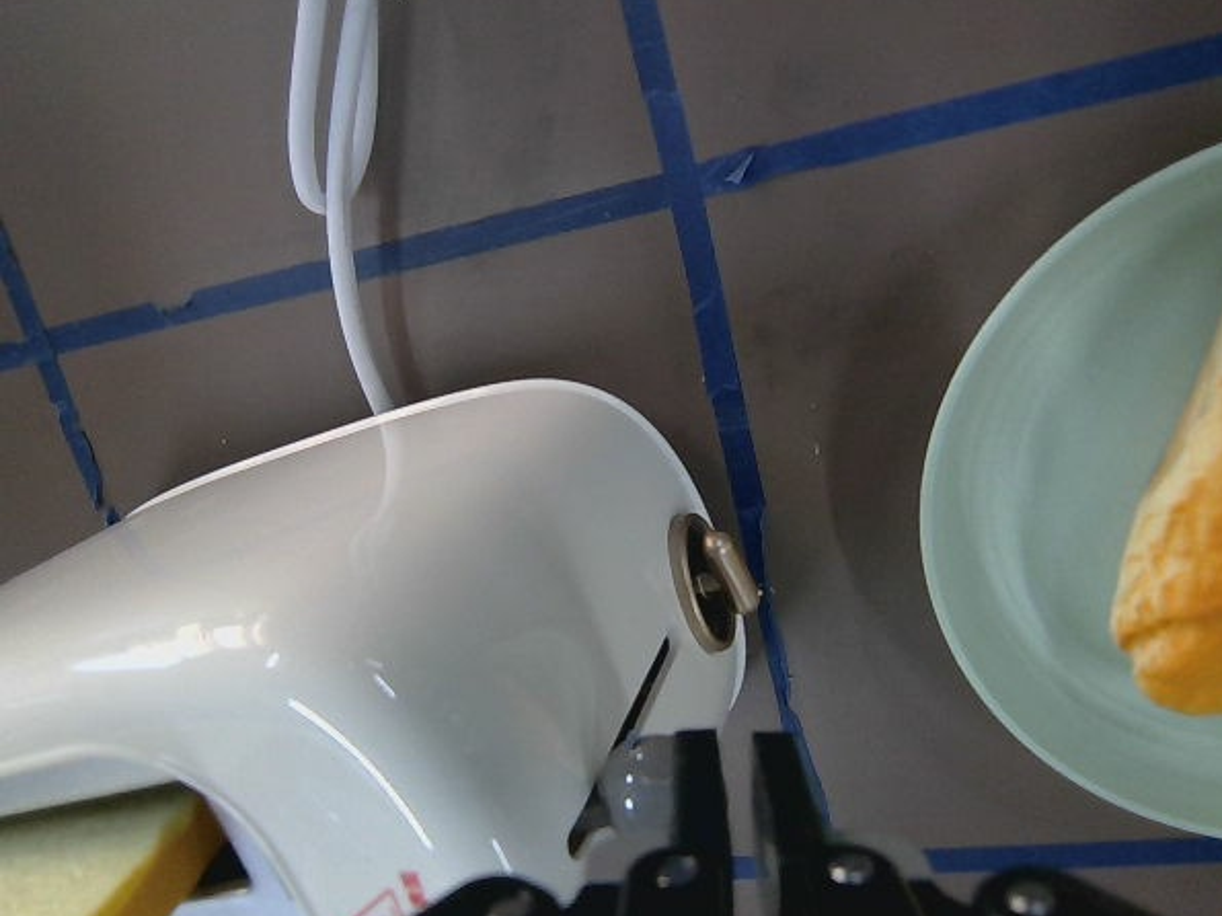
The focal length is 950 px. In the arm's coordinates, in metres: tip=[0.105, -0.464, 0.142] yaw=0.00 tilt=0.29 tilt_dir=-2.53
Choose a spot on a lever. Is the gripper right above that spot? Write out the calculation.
Lever: at (635, 779)
Spot straight below the gripper: (812, 516)
Offset right in the picture ≈ -0.019 m
Offset up in the picture ≈ -0.005 m
Picture right, in the arm's axes = (cos(yaw), sin(yaw)) = (cos(0.00), sin(0.00)) = (1.000, 0.000)
Picture up, in the arm's axes = (-sin(yaw), cos(yaw)) = (0.000, 1.000)
Move = offset right × picture right + offset up × picture up = -0.019 × (1.000, 0.000) + (-0.005) × (0.000, 1.000) = (-0.019, -0.005) m
New position = tip + move = (0.105, -0.464) + (-0.019, -0.005) = (0.086, -0.469) m
Length of the move = √((-0.019)² + (-0.005)²) = 0.01965 m
Lined up (within 0.02 m)? 0.01965 < 0.02, so yes
